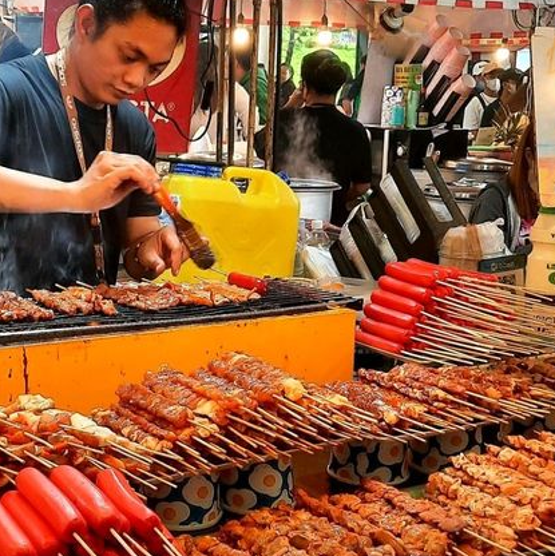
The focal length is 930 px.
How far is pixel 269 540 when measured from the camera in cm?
259

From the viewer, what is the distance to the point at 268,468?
2.99 metres

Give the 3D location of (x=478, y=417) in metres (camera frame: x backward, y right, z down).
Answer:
(-3.40, 0.73, 0.51)

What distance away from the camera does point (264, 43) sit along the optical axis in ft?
36.8

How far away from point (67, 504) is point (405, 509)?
47.9 inches

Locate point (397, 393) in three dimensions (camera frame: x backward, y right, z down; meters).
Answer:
(-3.52, 0.45, 0.44)

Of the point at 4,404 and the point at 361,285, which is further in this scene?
the point at 361,285

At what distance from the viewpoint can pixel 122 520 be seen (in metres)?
2.10

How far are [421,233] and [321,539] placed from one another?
2.99 meters

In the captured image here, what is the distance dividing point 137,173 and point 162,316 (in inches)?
28.3

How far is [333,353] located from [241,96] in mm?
5327

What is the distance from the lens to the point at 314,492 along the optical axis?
3.46 m

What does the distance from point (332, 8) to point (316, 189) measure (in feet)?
14.2

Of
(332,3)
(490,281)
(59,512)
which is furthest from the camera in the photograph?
(332,3)

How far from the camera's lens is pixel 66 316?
141 inches

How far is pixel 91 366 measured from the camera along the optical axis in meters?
3.29

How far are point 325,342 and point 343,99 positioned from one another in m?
8.72

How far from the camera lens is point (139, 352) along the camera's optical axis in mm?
3400

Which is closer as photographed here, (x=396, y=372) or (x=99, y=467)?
(x=99, y=467)

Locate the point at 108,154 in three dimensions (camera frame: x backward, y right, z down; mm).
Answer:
(-4117, -745, -546)

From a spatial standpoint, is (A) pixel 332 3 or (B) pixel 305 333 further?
(A) pixel 332 3

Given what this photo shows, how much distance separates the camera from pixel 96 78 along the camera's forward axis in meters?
4.78

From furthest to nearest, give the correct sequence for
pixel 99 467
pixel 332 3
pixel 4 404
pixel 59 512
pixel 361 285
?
pixel 332 3 > pixel 361 285 > pixel 4 404 > pixel 99 467 > pixel 59 512
